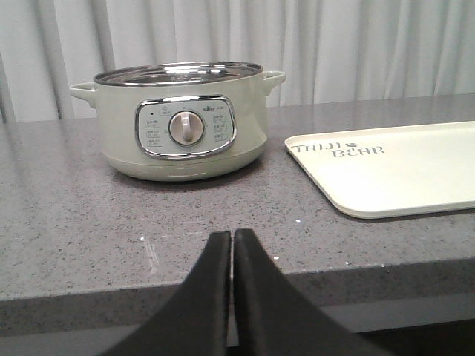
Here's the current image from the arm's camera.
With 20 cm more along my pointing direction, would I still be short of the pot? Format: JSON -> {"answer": true}
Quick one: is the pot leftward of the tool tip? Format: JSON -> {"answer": true}
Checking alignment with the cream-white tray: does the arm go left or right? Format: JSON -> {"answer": "right"}
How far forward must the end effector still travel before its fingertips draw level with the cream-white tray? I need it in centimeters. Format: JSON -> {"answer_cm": 33.1}
